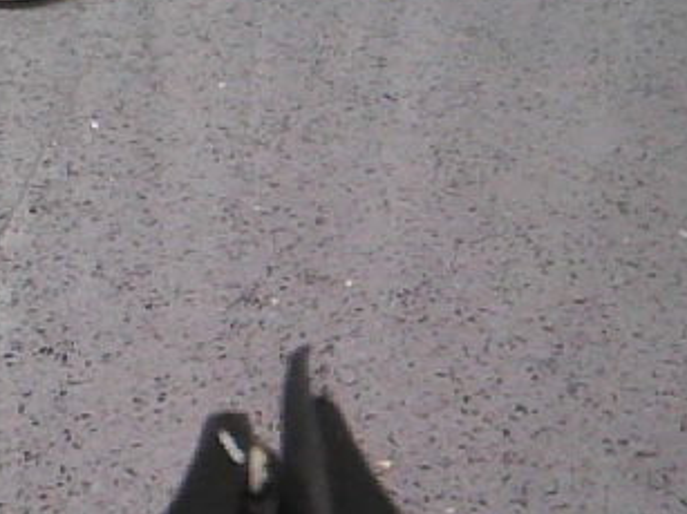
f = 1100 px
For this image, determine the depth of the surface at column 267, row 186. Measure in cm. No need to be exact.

The surface at column 267, row 186 sits about 38 centimetres away.

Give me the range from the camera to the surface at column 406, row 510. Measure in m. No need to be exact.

About 0.29 metres.

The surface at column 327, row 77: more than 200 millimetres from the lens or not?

Yes

